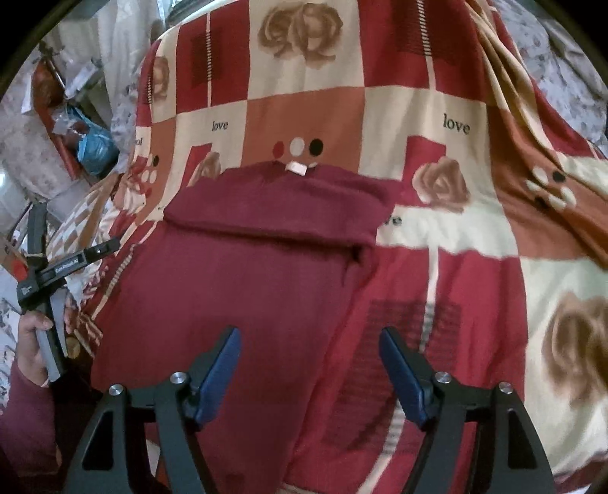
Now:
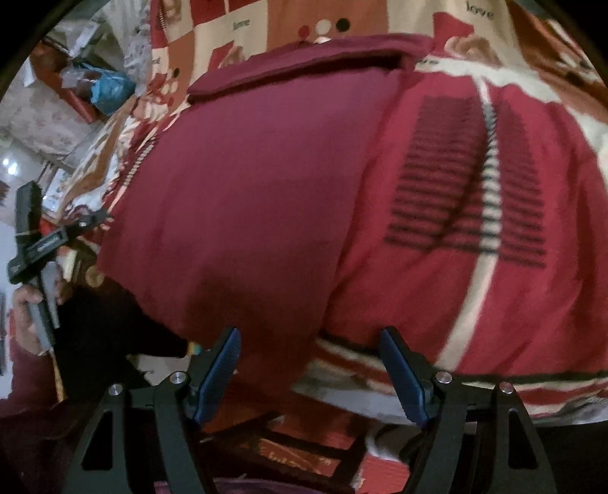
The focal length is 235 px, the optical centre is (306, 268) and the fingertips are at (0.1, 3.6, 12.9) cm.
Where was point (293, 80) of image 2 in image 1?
[260, 246]
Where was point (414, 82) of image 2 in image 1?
[370, 272]
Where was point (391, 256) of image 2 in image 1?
[324, 451]
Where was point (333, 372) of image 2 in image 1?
out of view
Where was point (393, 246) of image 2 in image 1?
[326, 444]
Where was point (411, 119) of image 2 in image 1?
[358, 330]
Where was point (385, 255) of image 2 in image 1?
[320, 450]
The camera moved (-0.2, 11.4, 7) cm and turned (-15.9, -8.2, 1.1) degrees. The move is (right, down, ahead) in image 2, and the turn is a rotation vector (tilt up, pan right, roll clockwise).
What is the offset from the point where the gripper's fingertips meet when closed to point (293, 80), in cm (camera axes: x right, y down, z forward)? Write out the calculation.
In image 1: (260, 246)
Lens distortion: too large to triangulate
Estimated depth ~ 20.7 cm
Right of the camera ~ -1.5 cm
Down from the camera ~ -21.6 cm
Offset = (right, down, depth) - fingertips = (-1.5, -21.6, 20.7) - (0.1, 3.6, 12.9) = (-1.6, -25.2, 7.8) cm
If I closed now, would that point be between the fingertips? no
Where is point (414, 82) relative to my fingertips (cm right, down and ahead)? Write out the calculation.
In image 1: (370, 272)
Lens distortion: too large to triangulate
Estimated depth ~ 15.4 cm
Right of the camera ~ 10.4 cm
Down from the camera ~ -17.9 cm
Offset = (right, down, depth) - fingertips = (10.4, -17.9, 15.4) - (0.1, 3.6, 12.9) = (10.3, -21.5, 2.5) cm
If I closed now, would that point be between the fingertips? no
